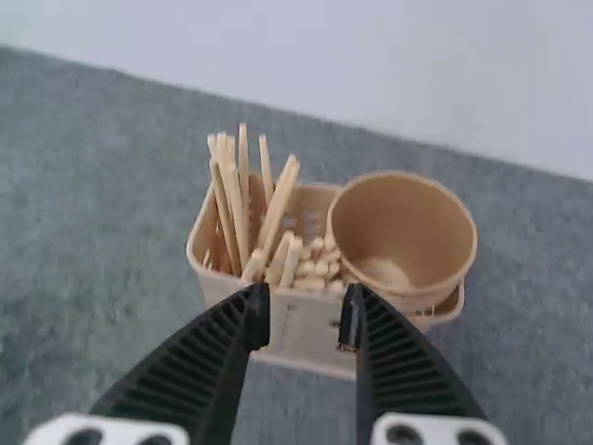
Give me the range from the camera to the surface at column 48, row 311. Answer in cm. It's about 35.5 centimetres away.
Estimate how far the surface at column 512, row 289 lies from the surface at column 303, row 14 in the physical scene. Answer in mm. About 340 millimetres, straight-line.
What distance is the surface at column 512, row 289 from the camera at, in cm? That's 40.4 centimetres.
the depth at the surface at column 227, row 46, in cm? Close to 47.1 centimetres.
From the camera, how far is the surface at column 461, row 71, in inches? The camera is 16.9 inches from the surface at column 461, row 71.
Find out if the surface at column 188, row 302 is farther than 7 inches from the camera Yes.
